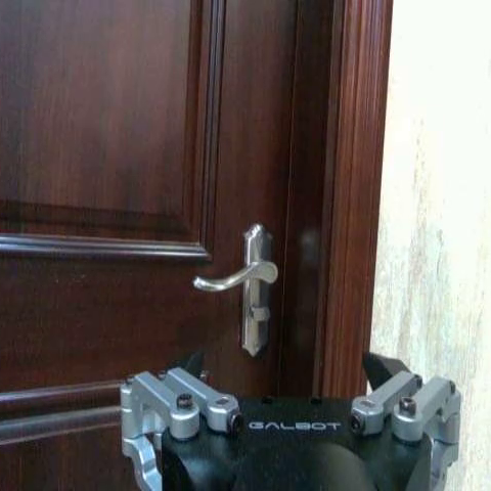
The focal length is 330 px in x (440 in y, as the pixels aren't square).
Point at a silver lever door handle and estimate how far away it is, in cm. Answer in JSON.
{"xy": [261, 270], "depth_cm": 45.8}
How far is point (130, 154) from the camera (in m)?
0.426
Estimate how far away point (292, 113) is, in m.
0.509
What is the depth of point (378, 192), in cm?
44.1
